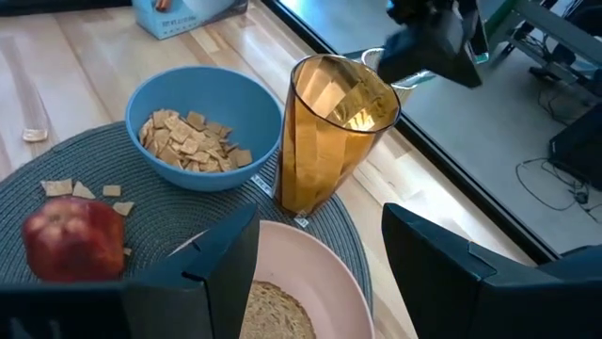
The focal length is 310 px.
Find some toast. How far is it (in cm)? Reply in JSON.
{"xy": [277, 319], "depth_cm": 27.0}
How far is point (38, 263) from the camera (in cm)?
20.4
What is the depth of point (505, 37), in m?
2.754
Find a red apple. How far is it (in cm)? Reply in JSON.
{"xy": [71, 234], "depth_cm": 20.3}
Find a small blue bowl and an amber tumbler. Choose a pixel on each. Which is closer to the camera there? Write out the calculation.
Small blue bowl: pixel (212, 90), depth ≈ 35.9 cm
Amber tumbler: pixel (341, 111), depth ≈ 28.1 cm
Comparison: 28.1 < 35.9
Answer: amber tumbler
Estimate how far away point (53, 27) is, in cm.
42.3
